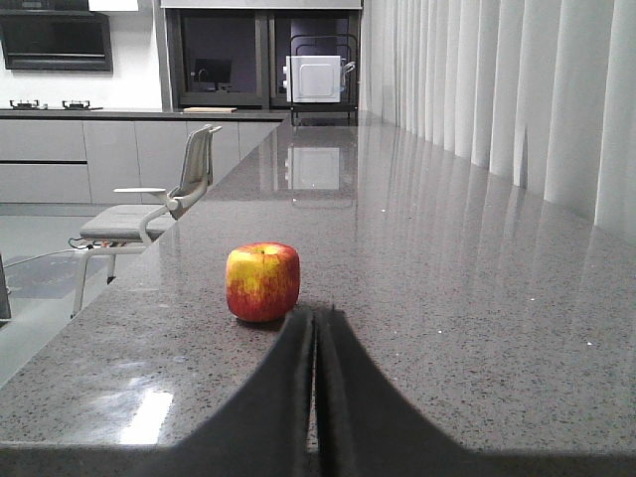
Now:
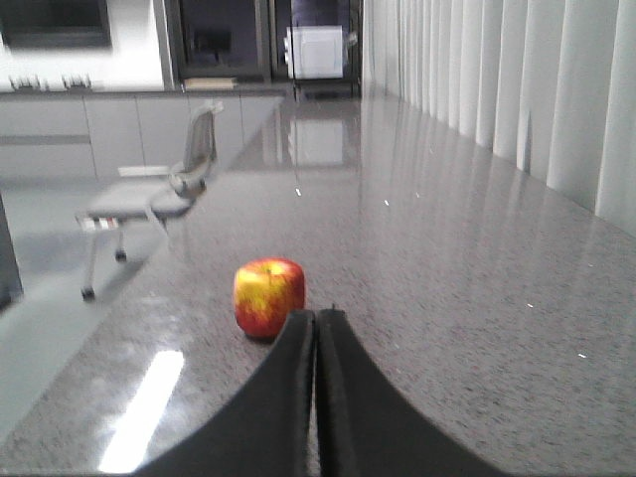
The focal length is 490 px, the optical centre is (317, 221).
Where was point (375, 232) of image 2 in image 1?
[372, 234]
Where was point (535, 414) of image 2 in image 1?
[542, 396]
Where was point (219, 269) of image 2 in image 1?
[211, 263]
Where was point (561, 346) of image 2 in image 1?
[567, 335]
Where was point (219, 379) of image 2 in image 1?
[208, 360]
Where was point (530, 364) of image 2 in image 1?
[535, 351]
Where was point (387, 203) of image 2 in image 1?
[383, 211]
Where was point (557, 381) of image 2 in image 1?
[565, 366]
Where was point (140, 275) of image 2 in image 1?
[129, 268]
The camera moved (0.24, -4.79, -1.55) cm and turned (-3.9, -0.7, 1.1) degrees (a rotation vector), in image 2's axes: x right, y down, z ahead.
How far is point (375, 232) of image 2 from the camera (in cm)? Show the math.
Same point in image 1: (372, 234)
Lens distortion: small
Without the rotation = (372, 234) rotated by (3.9, 0.7, -1.1) degrees = (378, 200)
Parallax in y = 200 - 232 = -32 px
Pixels from centre = 200 - 221 = -21 px
Depth = (focal length · move down - pixels from centre · move ahead) / parallax = (490 · (-4.79) - (-21) · (-1.55)) / (-32) = (-2347.1 - 32.55) / (-32) = -2379.65 / (-32) = 74.4 cm
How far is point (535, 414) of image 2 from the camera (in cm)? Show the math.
Same point in image 1: (542, 396)
Lens distortion: small
Without the rotation = (542, 396) rotated by (3.9, 0.7, -1.1) degrees = (547, 356)
Parallax in y = 356 - 414 = -58 px
Pixels from centre = 356 - 221 = 135 px
Depth = (focal length · move down - pixels from centre · move ahead) / parallax = (490 · (-4.79) - 135 · (-1.55)) / (-58) = (-2347.1 - (-209.25)) / (-58) = -2137.85 / (-58) = 36.9 cm
